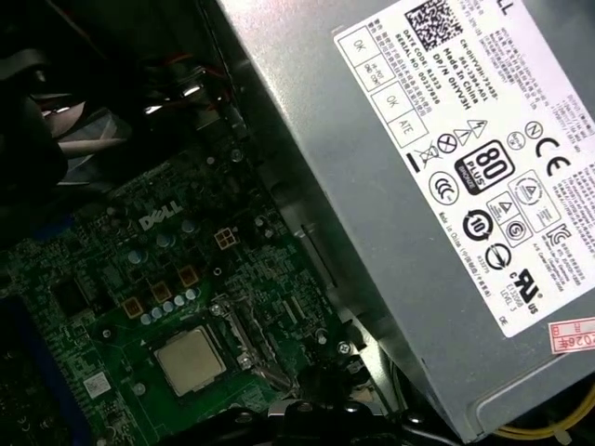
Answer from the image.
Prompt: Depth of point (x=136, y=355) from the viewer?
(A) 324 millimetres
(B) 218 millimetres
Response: B

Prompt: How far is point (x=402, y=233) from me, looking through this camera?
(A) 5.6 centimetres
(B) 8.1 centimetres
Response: B

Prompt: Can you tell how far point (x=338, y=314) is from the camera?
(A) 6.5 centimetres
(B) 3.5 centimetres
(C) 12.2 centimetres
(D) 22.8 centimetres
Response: D

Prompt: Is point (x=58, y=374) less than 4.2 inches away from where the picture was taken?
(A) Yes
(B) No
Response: B

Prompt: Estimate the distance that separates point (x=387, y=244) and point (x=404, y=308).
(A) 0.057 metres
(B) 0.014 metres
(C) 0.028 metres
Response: B

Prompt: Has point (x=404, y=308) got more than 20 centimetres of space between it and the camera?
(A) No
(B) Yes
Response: A

